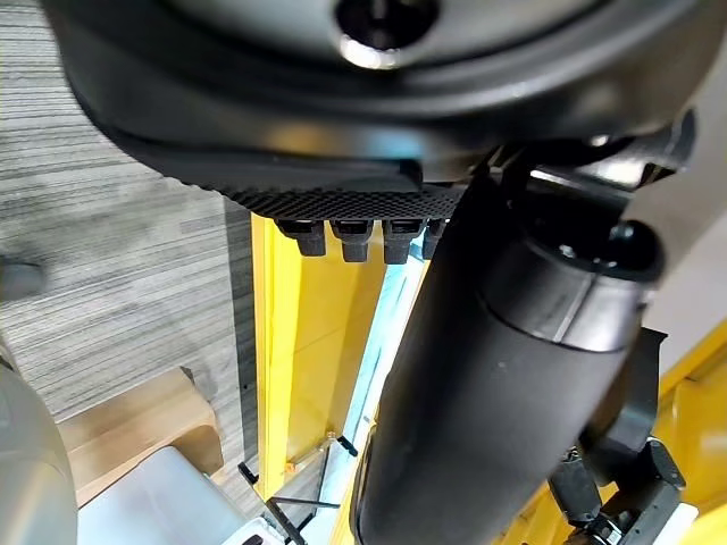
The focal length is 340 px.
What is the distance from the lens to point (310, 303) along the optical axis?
0.886 metres

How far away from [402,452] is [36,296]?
81.9 cm

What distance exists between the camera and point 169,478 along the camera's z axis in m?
0.712

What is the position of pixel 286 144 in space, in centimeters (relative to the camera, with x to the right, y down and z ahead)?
(-1.4, -2.1, 5.1)

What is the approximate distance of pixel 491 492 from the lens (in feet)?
0.244

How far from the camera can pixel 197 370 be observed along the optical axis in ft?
3.285

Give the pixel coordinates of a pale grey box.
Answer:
(159, 500)

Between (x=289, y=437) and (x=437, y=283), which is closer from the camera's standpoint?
(x=437, y=283)

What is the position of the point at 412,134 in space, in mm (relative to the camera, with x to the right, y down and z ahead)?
(5, -21, 49)

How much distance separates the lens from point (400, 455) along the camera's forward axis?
0.080 metres

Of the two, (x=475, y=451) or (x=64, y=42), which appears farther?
(x=475, y=451)

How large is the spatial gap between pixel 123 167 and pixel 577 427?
2.526 feet

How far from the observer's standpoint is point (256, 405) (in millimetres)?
1326

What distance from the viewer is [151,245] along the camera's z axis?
28.32 inches

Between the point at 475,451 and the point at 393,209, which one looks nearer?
the point at 475,451

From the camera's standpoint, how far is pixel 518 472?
0.070 m

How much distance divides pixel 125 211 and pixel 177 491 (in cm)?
56.3
